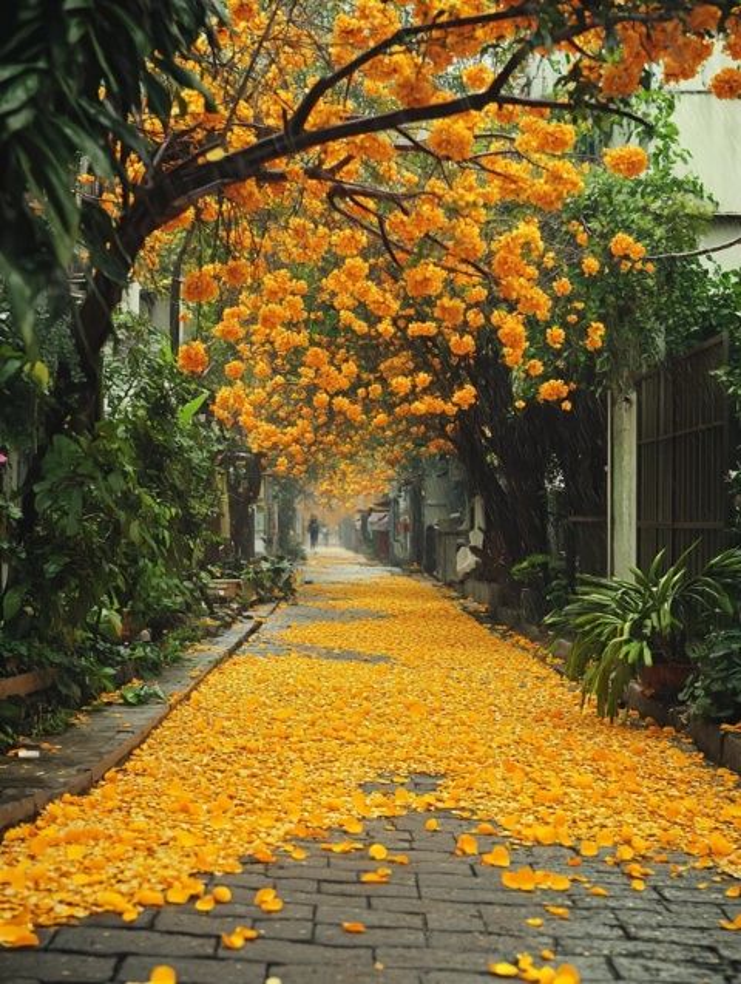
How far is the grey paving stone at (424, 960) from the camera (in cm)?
355.9
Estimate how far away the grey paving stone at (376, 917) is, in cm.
393.9
